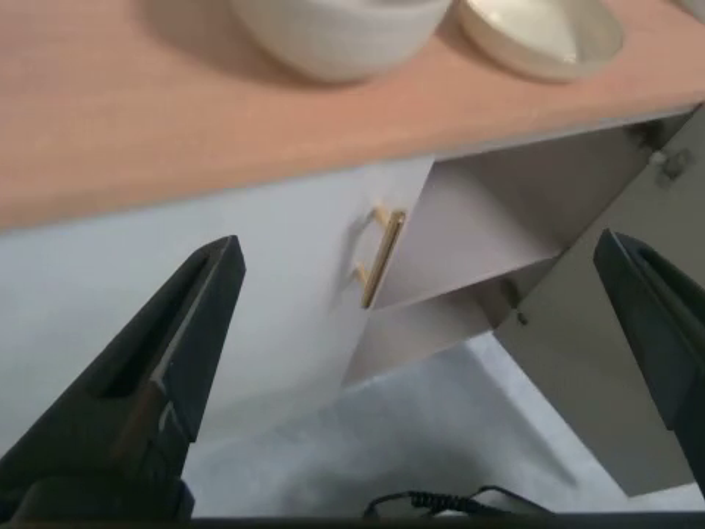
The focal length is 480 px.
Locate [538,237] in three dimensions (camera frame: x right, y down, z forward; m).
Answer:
(0.304, -0.044, 0.758)

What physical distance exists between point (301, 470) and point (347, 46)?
2.931 feet

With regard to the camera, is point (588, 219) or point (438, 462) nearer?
point (588, 219)

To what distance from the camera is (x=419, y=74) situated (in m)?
0.32

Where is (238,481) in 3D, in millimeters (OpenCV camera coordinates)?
(-217, 417, 924)

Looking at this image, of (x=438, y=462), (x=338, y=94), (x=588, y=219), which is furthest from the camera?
(x=438, y=462)

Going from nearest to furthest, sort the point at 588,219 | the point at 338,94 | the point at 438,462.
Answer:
the point at 338,94
the point at 588,219
the point at 438,462

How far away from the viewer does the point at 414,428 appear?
1053 mm

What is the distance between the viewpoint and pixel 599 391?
0.84 metres

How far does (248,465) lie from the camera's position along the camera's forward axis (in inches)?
37.08

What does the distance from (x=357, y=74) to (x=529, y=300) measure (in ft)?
2.44

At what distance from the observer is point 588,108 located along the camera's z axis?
1.146 feet

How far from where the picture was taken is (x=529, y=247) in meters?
0.74

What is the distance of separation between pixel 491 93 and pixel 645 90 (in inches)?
6.34

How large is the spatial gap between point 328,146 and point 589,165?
580 mm

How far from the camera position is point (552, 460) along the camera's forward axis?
3.570ft

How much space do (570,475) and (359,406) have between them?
21.11 inches

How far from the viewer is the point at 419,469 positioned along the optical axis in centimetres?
101.0

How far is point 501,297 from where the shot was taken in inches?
38.61

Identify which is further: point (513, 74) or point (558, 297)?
point (558, 297)

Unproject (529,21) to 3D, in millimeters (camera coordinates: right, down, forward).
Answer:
(155, -213, 407)
